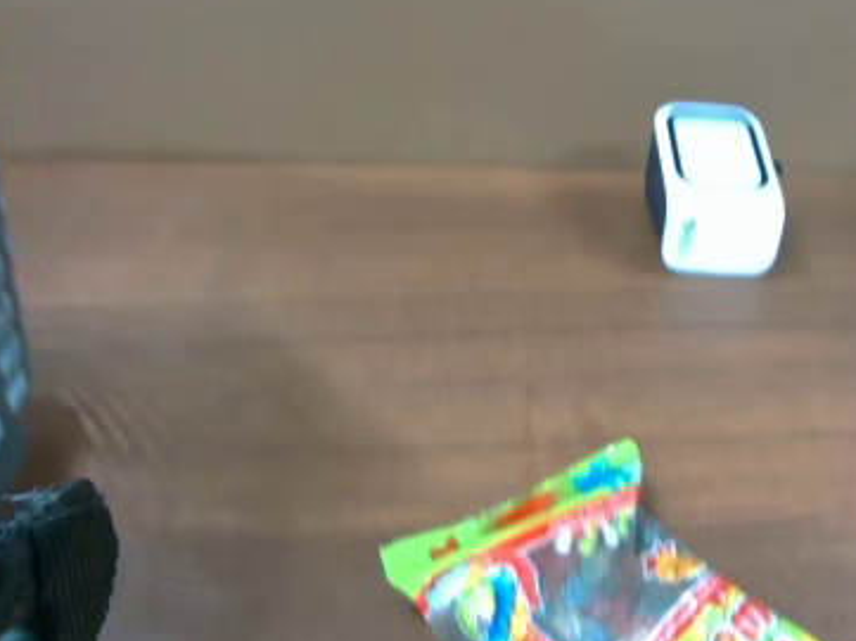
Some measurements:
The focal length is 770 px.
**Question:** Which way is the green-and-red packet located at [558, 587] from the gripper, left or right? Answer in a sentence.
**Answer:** To bring the tool in line with the green-and-red packet located at [558, 587], nudge it right.

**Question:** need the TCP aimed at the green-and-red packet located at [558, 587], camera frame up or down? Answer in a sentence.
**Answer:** In image space, the end effector points at the green-and-red packet located at [558, 587] after moving down.

